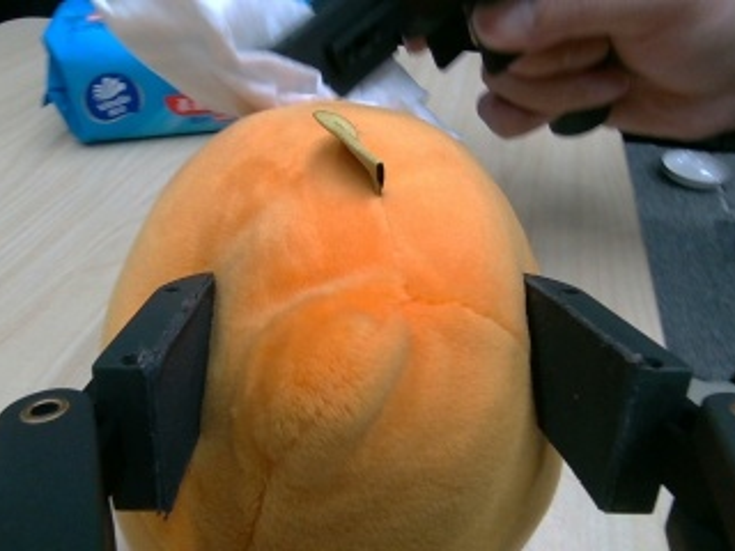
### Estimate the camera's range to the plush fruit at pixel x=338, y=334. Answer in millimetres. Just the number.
76

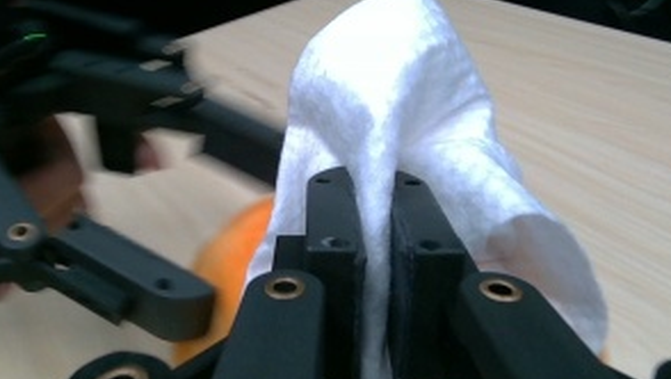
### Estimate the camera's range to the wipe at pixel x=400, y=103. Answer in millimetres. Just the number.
90

